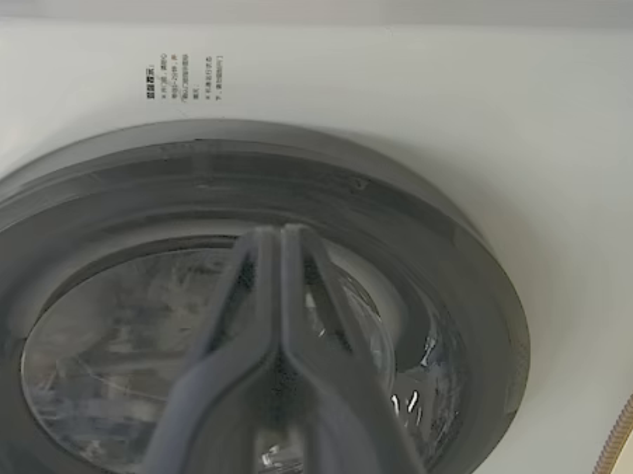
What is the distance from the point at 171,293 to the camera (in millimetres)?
488

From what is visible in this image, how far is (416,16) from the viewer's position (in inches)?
15.03

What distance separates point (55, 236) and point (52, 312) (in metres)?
0.10

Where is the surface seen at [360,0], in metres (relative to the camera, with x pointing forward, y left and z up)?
(0.392, -0.026, 0.139)

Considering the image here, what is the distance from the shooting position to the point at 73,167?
1.212ft

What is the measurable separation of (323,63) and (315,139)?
0.142 ft

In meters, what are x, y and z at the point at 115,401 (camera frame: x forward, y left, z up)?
(0.559, 0.160, -0.131)

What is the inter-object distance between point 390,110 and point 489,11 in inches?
3.15

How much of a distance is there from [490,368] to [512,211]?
10.9 cm

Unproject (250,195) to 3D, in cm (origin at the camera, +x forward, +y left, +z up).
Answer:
(38.8, 3.7, 2.3)

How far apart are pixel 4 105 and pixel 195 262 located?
167mm

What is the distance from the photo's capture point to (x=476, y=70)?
391 millimetres

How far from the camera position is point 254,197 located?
0.39m

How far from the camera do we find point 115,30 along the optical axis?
1.156ft

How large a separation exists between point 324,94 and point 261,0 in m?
0.07

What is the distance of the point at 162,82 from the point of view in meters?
0.37

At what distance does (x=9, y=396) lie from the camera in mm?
512

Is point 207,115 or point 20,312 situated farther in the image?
point 20,312

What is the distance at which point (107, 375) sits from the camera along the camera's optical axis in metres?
0.54

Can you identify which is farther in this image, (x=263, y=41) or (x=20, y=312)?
(x=20, y=312)

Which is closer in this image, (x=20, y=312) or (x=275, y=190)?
(x=275, y=190)
